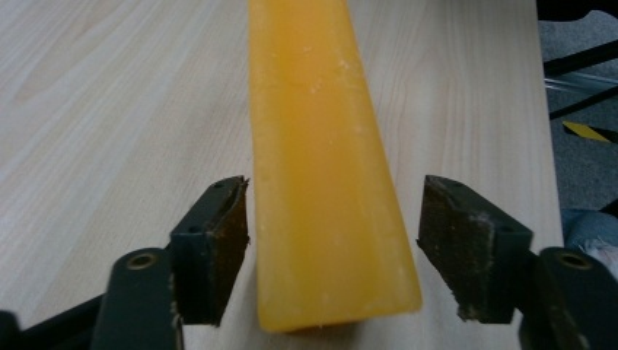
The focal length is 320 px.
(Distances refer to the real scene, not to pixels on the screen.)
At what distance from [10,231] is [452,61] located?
23.4 cm

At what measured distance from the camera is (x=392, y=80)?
0.176 metres

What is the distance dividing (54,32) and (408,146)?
0.704 feet

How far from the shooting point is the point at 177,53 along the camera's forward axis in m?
0.185

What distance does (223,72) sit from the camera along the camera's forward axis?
18.0cm

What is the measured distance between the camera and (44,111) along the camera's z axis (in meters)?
0.161

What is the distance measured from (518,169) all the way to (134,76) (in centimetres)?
20.6

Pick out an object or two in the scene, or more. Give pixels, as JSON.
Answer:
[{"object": "orange wedge-shaped block", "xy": [321, 168]}]

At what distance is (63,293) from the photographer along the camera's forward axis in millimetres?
124

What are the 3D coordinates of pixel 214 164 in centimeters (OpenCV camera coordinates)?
(-4.6, -0.5, 15.3)

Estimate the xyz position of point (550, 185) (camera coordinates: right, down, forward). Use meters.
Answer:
(0.113, 0.005, 0.147)

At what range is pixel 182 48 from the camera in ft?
0.612

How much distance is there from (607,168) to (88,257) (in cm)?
102.5

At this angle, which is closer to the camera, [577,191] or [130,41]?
[130,41]

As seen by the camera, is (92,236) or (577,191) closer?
(92,236)

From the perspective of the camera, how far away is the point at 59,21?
7.54 inches

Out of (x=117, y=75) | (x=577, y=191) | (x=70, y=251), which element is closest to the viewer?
(x=70, y=251)

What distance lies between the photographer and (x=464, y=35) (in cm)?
19.4
